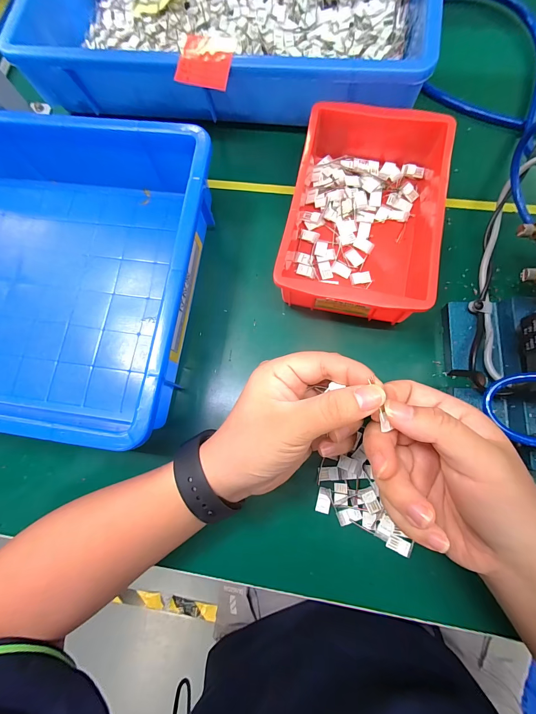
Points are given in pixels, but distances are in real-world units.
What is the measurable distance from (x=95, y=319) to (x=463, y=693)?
1.617 feet

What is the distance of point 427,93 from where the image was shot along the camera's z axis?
0.349 m

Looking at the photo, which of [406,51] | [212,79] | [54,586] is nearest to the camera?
[54,586]

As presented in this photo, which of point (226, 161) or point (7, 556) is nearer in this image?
point (7, 556)

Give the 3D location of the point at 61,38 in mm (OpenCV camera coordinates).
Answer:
(-244, -377, 361)

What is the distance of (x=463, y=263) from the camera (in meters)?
0.314

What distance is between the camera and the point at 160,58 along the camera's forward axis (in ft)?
1.006

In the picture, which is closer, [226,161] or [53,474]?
[53,474]

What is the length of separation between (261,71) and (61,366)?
1.121ft

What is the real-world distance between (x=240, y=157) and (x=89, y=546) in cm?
44.1

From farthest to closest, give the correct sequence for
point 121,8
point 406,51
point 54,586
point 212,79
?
point 121,8, point 406,51, point 212,79, point 54,586

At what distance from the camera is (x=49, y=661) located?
0.197m

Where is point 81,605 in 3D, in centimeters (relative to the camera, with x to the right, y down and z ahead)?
(-12.9, 17.3, 21.2)

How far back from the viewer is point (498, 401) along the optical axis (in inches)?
10.69

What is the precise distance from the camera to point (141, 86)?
0.322m

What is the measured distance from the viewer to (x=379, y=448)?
0.599ft

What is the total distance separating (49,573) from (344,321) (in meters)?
0.306

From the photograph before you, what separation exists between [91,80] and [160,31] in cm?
11.3

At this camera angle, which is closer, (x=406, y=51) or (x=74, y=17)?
(x=406, y=51)

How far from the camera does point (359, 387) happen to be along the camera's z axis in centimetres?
18.6

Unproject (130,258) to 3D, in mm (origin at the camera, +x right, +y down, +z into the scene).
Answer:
(-149, -106, 331)

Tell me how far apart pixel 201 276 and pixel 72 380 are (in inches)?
6.54

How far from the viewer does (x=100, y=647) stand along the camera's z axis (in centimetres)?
88.1
